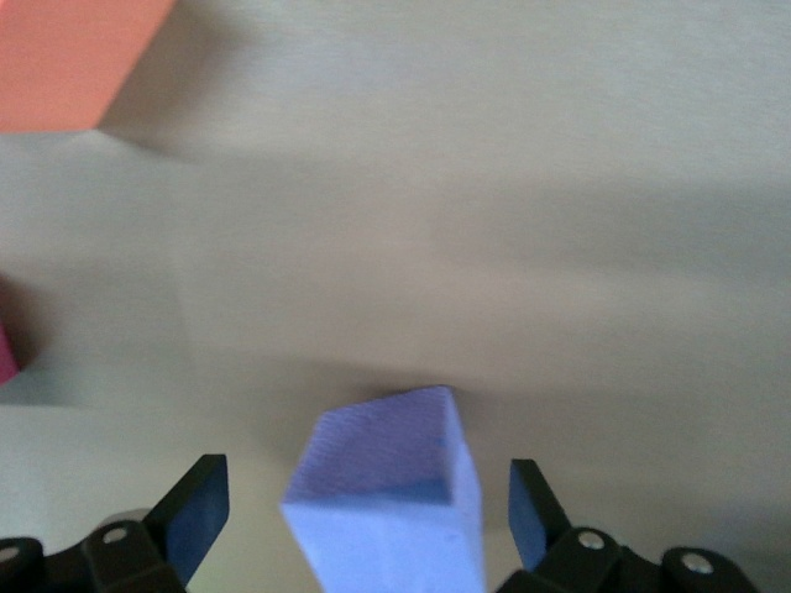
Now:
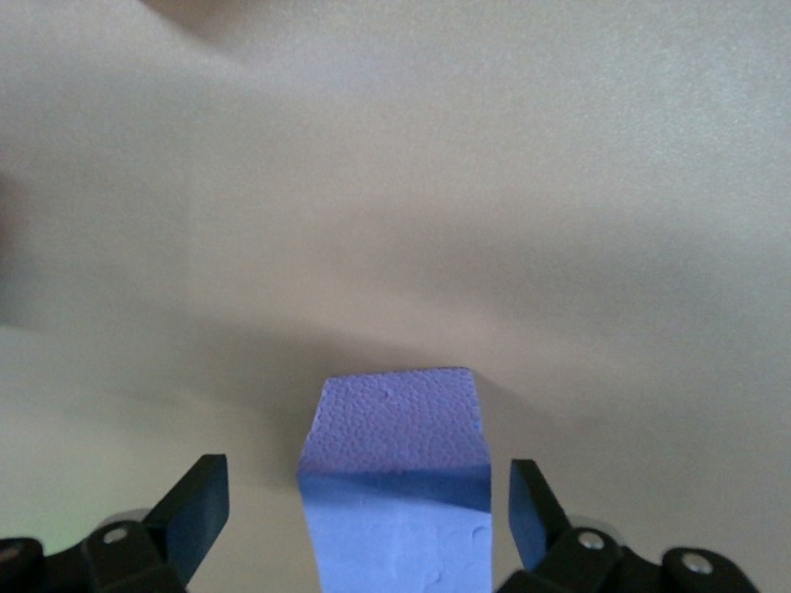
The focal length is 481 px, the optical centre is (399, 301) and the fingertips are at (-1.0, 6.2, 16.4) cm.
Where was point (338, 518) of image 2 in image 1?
[326, 539]
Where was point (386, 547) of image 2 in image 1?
[375, 562]
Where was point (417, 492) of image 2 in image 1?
[386, 510]
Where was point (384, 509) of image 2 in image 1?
[364, 527]
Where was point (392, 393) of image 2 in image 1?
[374, 419]
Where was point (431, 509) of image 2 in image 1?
[403, 524]
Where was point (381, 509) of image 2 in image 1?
[361, 528]
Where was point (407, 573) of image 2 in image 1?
[401, 583]
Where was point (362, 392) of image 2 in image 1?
[349, 421]
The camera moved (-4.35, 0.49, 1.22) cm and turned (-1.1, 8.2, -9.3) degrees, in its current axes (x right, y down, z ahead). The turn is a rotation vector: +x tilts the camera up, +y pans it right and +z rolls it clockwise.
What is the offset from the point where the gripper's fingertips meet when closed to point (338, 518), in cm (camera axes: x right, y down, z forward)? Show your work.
Match in image 1: (326, 539)
Lens distortion: small
Without the rotation = (326, 539) rotated by (1.1, -8.2, 9.3) degrees = (216, 516)
Parallax in x = 216 − 338 = -122 px
Pixels from centre = 216 − 399 = -183 px
Depth = (focal length × move right − pixels from centre × move ahead) ÷ parallax = (481 × (-4.35) − (-183) × 1.22) ÷ (-122) = (-2092.35 − (-223.26)) ÷ (-122) = -1869.09 ÷ (-122) = 15.3 cm
Right of the camera = (x − centre x) × depth ÷ focal length = (338 − 399) × 15.3 ÷ 481 = -1.9 cm
Down from the camera = (y − centre y) × depth ÷ focal length = (518 − 301) × 15.3 ÷ 481 = 6.9 cm
From the fingertips = (right, down, depth) − fingertips = (-1.9, 6.9, 15.3) − (-1.0, 6.2, 16.4) = (-0.9, 0.7, -1.1) cm
Would the fingertips close on that exact spot? yes
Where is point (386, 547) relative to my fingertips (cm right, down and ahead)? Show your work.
Match in image 1: (375, 562)
Lens distortion: small
Without the rotation = (375, 562) rotated by (1.1, -8.2, 9.3) degrees = (264, 543)
Parallax in x = 264 − 386 = -122 px
Pixels from centre = 264 − 399 = -135 px
Depth = (focal length × move right − pixels from centre × move ahead) ÷ parallax = (481 × (-4.35) − (-135) × 1.22) ÷ (-122) = (-2092.35 − (-164.7)) ÷ (-122) = -1927.65 ÷ (-122) = 15.8 cm
Right of the camera = (x − centre x) × depth ÷ focal length = (386 − 399) × 15.8 ÷ 481 = -0.4 cm
Down from the camera = (y − centre y) × depth ÷ focal length = (547 − 301) × 15.8 ÷ 481 = 8.1 cm
From the fingertips = (right, down, depth) − fingertips = (-0.4, 8.1, 15.8) − (-1.0, 6.2, 16.4) = (0.6, 1.9, -0.6) cm
Would the fingertips close on that exact spot? no
